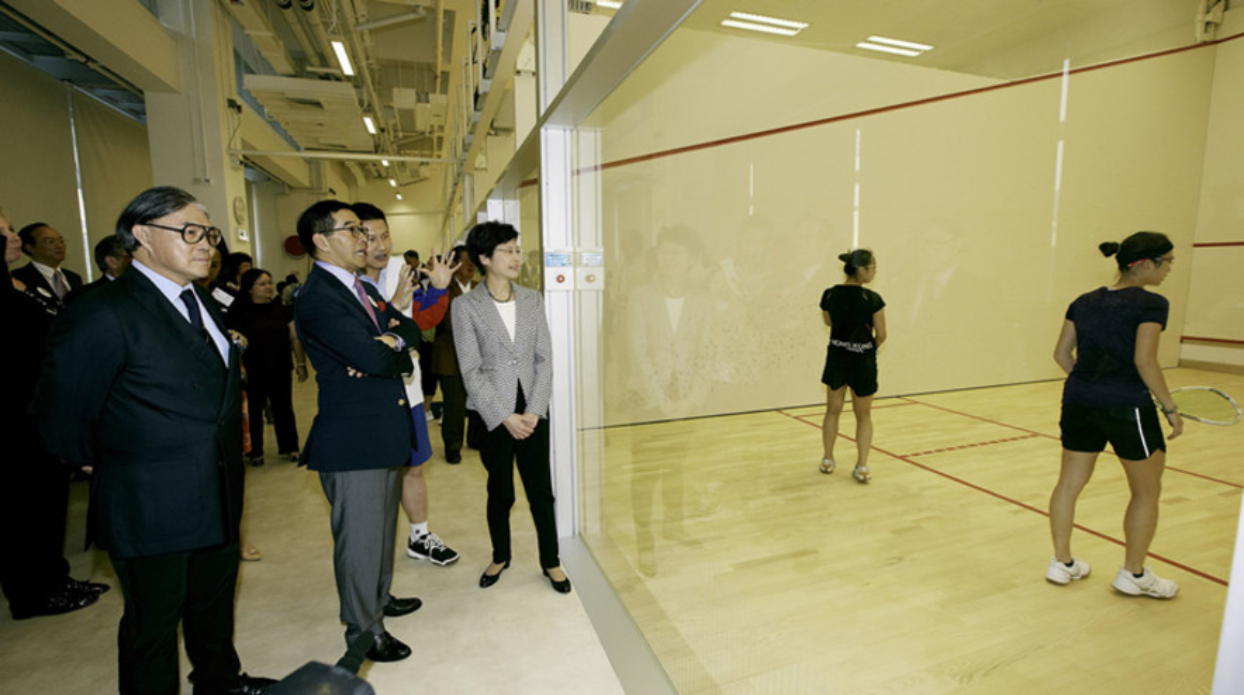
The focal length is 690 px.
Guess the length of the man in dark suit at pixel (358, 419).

1.68 metres

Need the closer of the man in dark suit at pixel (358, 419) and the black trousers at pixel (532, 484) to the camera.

the man in dark suit

